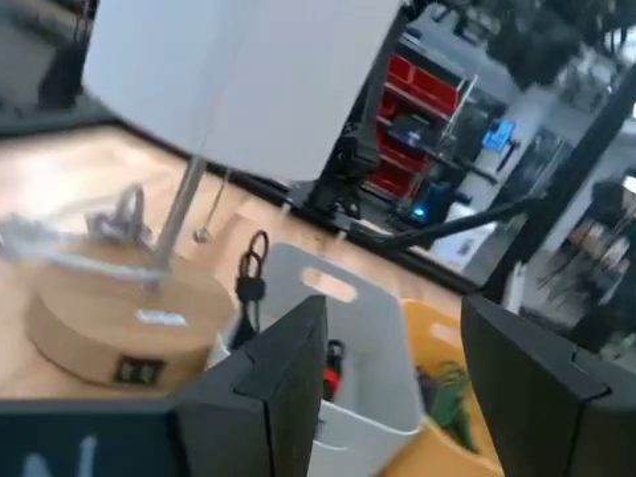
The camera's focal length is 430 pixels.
> What distance separates point (538, 441) from the camera?
67 millimeters
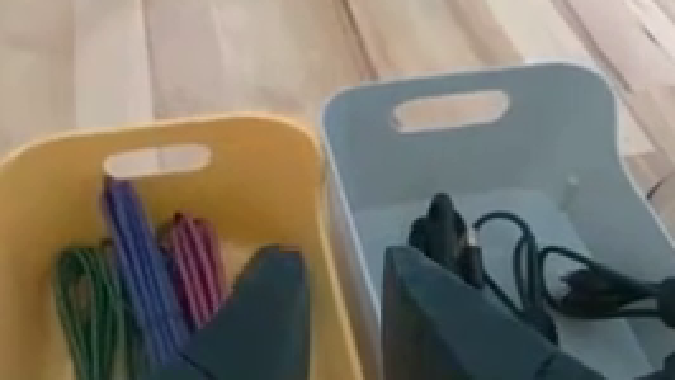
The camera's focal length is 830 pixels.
> What distance separates point (630, 323) from the camera?
384 millimeters
